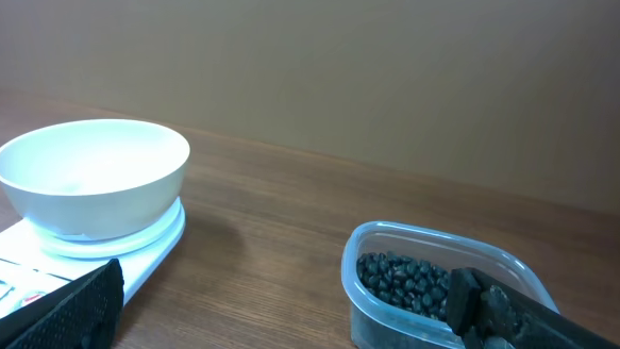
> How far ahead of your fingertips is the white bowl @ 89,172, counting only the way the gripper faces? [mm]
That'd be 275 millimetres.
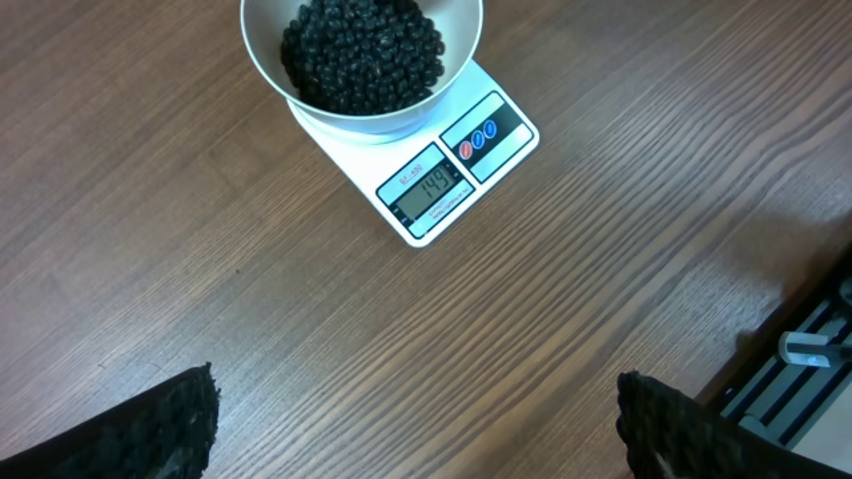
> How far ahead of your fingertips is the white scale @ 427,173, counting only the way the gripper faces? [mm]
That'd be 281 millimetres.
